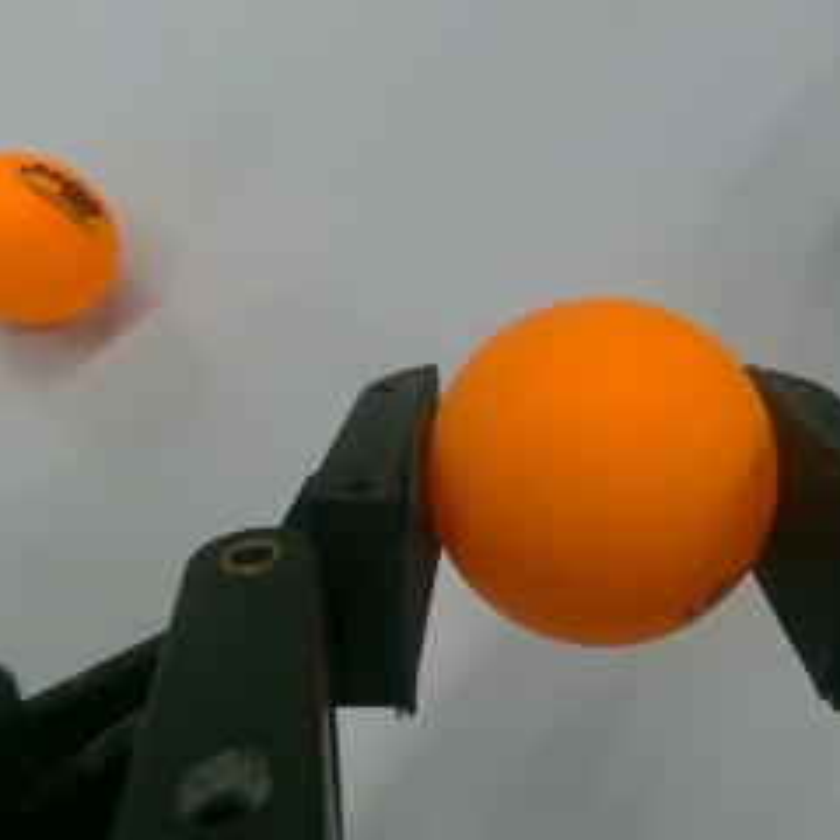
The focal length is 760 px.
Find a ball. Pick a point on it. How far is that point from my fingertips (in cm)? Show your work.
Where the fingertips would meet: at (580, 463), depth ≈ 11.2 cm
Ball: at (19, 218), depth ≈ 16.9 cm
Forward = object depth − fingertip depth = 16.9 − 11.2 = 5.7 cm
Right of the fingertips ≈ -12.1 cm
Down from the fingertips ≈ -5.2 cm
Total distance = √(forward² + right² + down²) = √(5.7² + (-12.1)² + (-5.2)²) = 14.4 cm
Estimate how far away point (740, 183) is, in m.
0.28
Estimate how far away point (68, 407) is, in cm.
18.9
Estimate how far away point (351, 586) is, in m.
0.07
